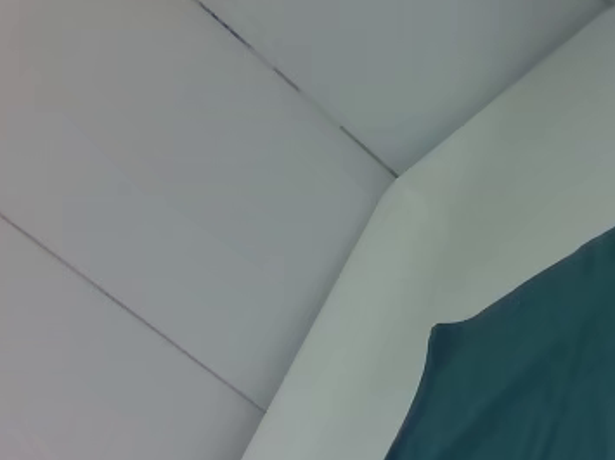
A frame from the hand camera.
### Compare the depth of pixel 288,51 and pixel 409,417; which is closer to the camera? Return JSON.
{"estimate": "pixel 409,417"}

### Check whether the distance from the camera to pixel 245,237 exceeds 3 meters. Return JSON.
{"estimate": false}

### Pixel 421,341 vs pixel 401,170, which is nearer the lens? Return JSON.
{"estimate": "pixel 421,341"}

